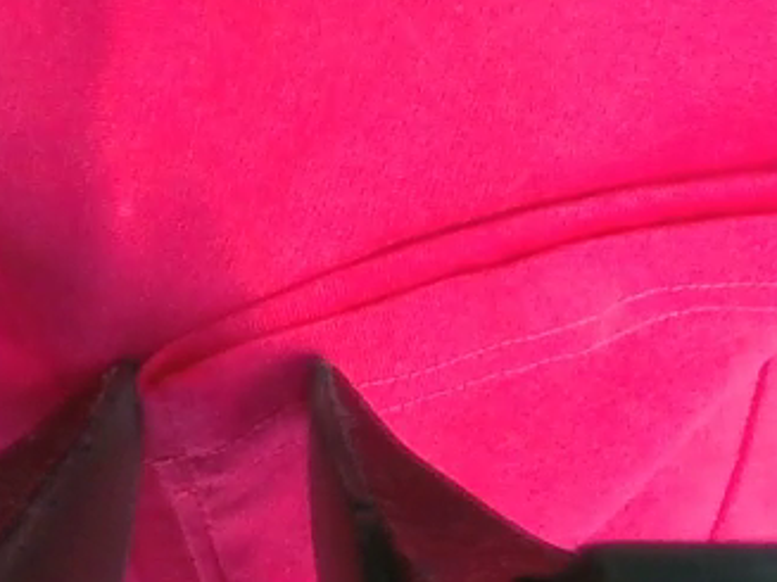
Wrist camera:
(1) Relative to the gripper, how far over to the left or right is the crimson cloth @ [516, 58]?
A) 42 mm to the left
B) 42 mm to the right
Solution: B)
(2) How far in front of the end effector tip, along its axis, is the crimson cloth?
Solution: 25 mm
